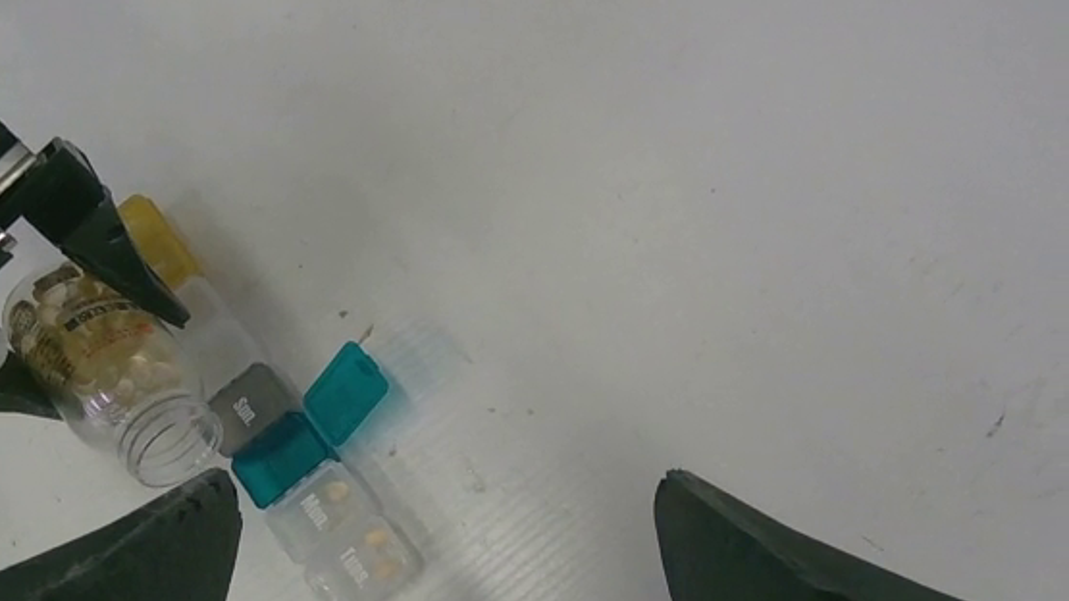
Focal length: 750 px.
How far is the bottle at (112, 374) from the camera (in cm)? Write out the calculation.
True size ~ 4.8 cm
Endpoints: (60, 413), (169, 333)
Apparent size = sqrt((169 - 60)**2 + (413 - 333)**2) = 135 px
Distance = focal length * true size / apparent size = 750 * 4.8 / 135 = 26.7 cm
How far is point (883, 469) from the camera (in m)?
0.295
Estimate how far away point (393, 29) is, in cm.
39.8
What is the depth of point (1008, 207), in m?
0.315
